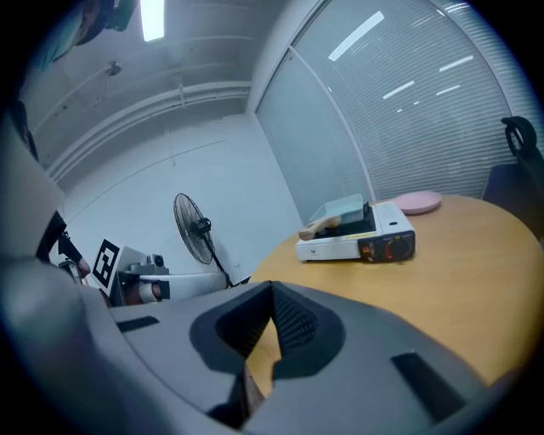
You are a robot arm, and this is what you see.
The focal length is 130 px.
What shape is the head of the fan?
The head of the fan is round.
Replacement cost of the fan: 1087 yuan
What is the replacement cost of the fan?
1087 yuan
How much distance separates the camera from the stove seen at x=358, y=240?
282 mm.
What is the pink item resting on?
The pink item is resting on the table.
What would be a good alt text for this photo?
A wide-angle view past a grey gripper in a room with a table, a fan and a large window with blinds.
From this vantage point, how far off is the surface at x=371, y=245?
258 mm.
